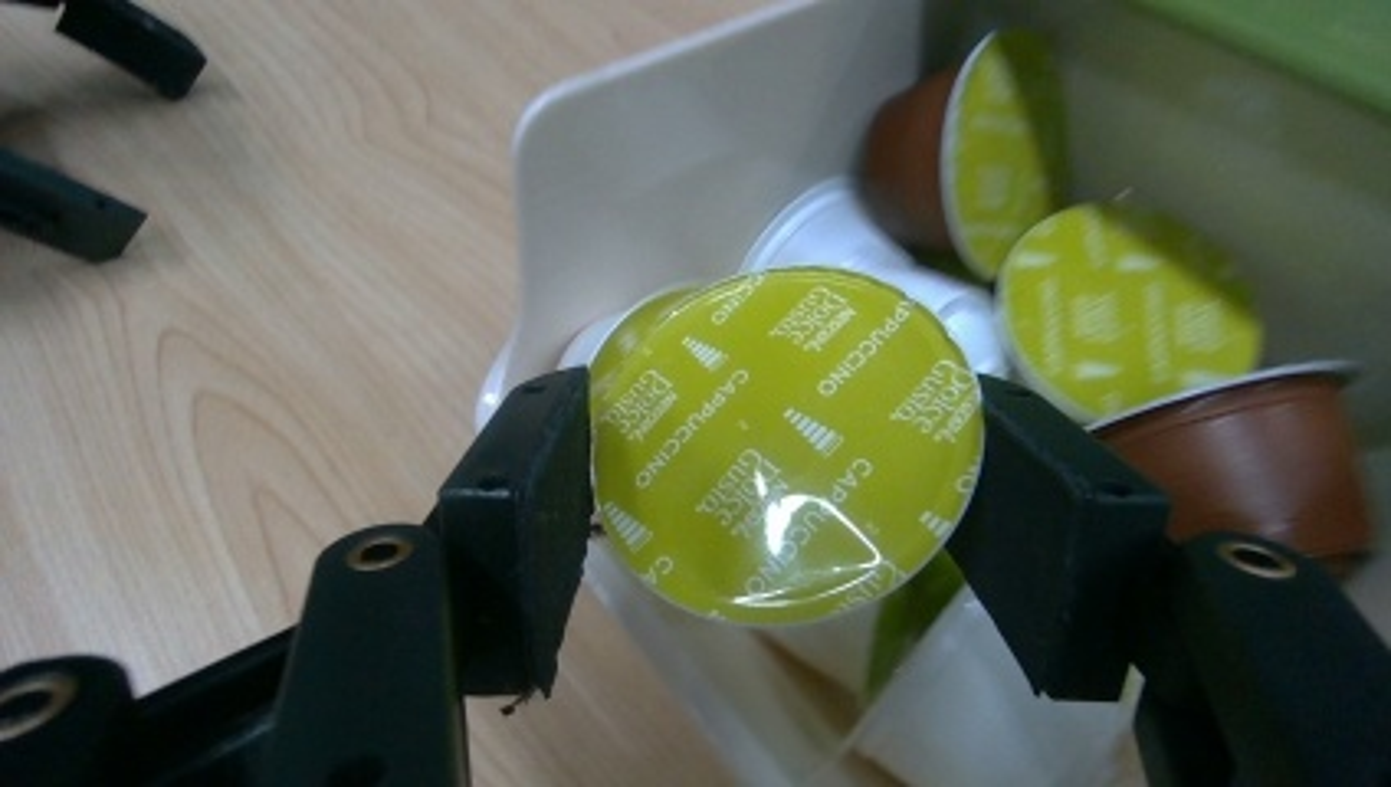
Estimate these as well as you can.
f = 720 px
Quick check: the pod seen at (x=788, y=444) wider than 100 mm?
nope
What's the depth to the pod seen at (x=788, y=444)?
3.4 in
